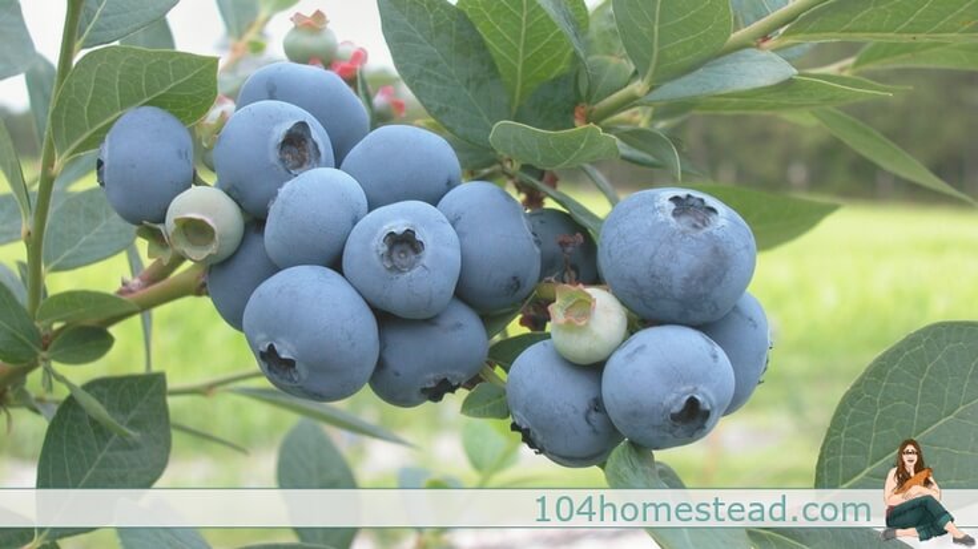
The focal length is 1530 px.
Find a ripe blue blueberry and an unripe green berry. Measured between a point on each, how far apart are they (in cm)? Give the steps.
Ripe blue blueberry: at (676, 255), depth: about 17.8 cm
Unripe green berry: at (586, 323), depth: about 17.8 cm
Gap in the image plane: about 1.3 cm
Depth gap = 17.8 - 17.8 = 0.0 cm
Distance = sqrt(gap in the image plane^2 + depth gap^2) = sqrt(1.3^2 + 0.0^2) = 1.3 cm
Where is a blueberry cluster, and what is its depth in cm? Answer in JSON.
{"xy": [445, 265], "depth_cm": 18.1}
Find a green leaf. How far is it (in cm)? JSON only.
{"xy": [796, 95], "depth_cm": 20.0}
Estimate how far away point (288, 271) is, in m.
0.180
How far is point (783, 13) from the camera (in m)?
0.200
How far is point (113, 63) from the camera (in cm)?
19.2
